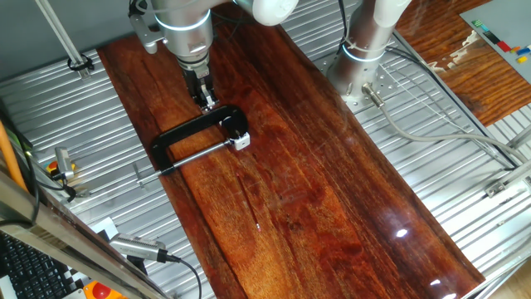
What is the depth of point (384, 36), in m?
1.00
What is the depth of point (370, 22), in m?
0.96
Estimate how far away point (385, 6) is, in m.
0.89
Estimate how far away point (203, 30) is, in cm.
70.8
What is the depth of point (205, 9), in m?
0.68
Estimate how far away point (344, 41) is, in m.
1.08
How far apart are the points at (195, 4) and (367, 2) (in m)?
0.47
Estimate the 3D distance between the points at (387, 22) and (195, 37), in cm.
51.1
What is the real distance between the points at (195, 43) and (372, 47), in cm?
53.0
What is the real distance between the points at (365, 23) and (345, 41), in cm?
10.8
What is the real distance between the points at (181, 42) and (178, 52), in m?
0.03
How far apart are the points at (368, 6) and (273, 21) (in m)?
0.39
